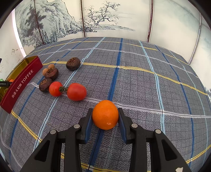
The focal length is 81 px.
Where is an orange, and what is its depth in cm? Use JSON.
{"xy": [105, 114], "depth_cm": 9.4}
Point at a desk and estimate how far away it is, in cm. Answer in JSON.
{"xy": [145, 82], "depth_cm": 17.0}
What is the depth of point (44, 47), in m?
0.449
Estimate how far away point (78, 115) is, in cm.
12.5
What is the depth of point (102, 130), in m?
0.110
